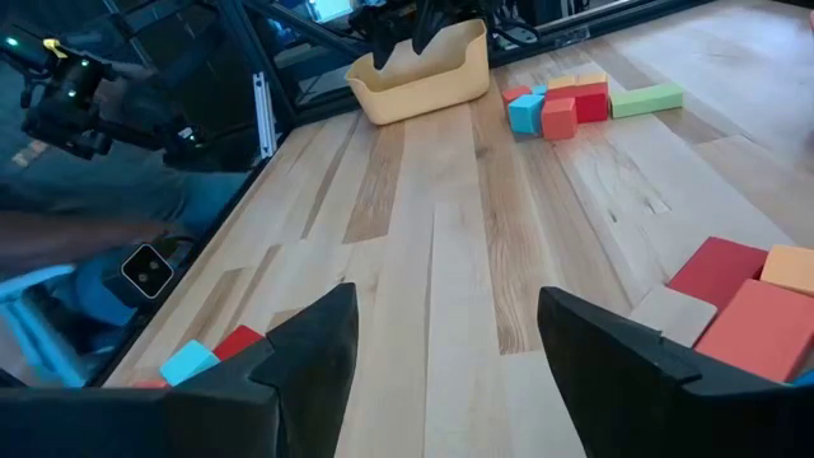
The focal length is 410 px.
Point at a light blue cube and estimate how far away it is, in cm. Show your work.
Location: (527, 106)
Endpoints: (525, 96), (525, 132)
Size in the image = 132 - 96 = 36 px
Physical size ≈ 4.0 cm
Distance = focal length · physical size / size in the image = 410 · 4.0 / 36 = 45.6 cm
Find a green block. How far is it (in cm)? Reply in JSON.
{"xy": [642, 101], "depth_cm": 40.2}
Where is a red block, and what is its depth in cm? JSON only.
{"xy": [725, 262], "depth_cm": 22.4}
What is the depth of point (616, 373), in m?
0.07
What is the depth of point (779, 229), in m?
0.25
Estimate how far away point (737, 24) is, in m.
0.52
